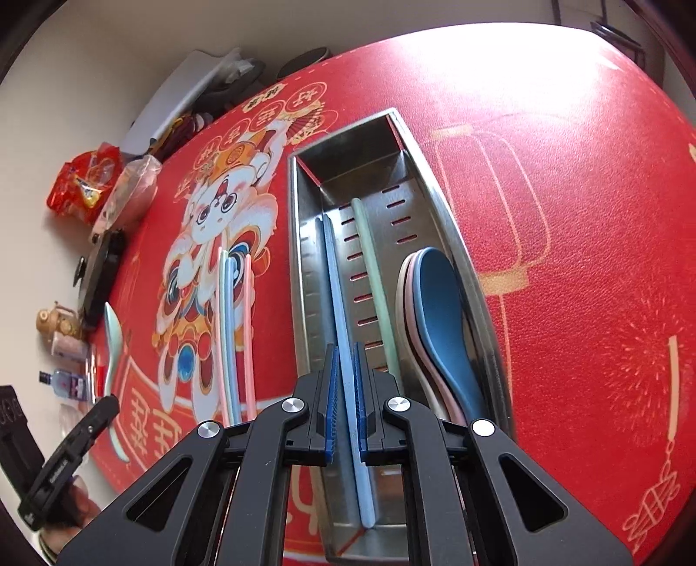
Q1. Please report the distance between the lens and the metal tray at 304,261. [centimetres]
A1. Close to 16.1 cm.

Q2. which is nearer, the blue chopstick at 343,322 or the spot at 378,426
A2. The spot at 378,426, I think.

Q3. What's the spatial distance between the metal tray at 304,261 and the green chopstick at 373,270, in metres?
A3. My estimate is 0.047 m.

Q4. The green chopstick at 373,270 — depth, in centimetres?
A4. The green chopstick at 373,270 sits about 17.7 cm away.

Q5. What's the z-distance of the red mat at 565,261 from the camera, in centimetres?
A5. The depth is 12.2 cm.

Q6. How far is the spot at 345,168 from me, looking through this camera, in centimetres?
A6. The depth is 21.6 cm.

